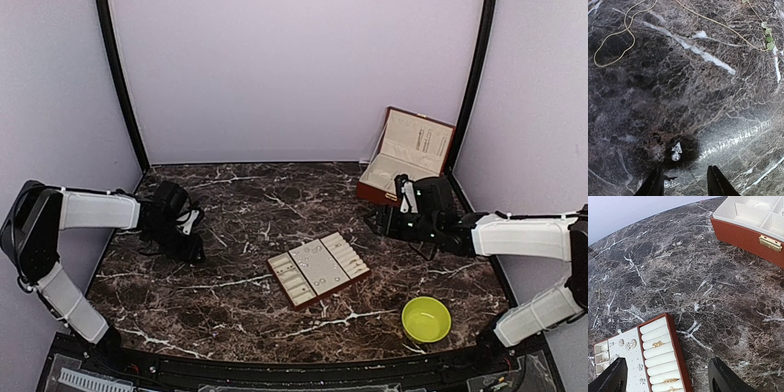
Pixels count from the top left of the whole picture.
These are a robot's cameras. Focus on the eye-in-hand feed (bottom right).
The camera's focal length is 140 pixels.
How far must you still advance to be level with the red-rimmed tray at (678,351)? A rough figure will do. 8 centimeters or so.
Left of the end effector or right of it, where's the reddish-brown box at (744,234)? Easy: right.
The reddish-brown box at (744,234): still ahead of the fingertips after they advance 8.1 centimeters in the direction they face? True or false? true
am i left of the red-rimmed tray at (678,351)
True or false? true
